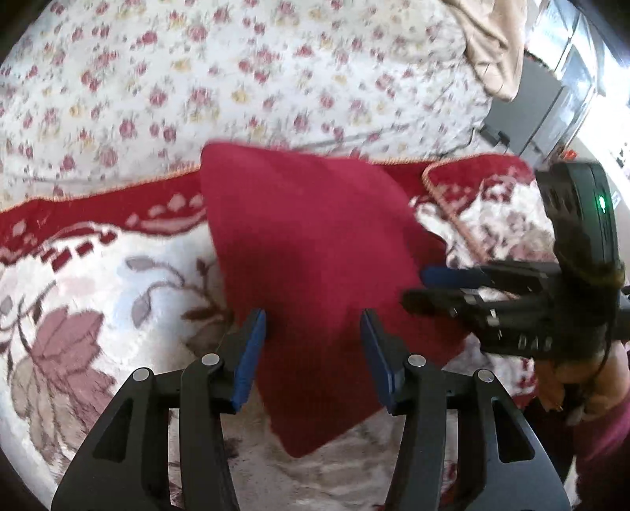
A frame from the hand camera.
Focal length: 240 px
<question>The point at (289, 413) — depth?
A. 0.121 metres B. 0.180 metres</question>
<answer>A</answer>
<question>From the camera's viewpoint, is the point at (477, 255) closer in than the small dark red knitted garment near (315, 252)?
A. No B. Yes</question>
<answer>A</answer>
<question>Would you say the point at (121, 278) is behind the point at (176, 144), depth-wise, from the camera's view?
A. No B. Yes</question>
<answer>A</answer>
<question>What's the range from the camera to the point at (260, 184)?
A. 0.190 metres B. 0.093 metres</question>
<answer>A</answer>
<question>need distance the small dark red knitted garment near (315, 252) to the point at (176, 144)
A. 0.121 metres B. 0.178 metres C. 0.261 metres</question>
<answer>C</answer>
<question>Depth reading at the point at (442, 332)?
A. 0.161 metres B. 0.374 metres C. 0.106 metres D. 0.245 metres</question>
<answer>A</answer>
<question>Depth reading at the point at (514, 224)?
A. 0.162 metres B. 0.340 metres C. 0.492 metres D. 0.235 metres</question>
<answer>B</answer>
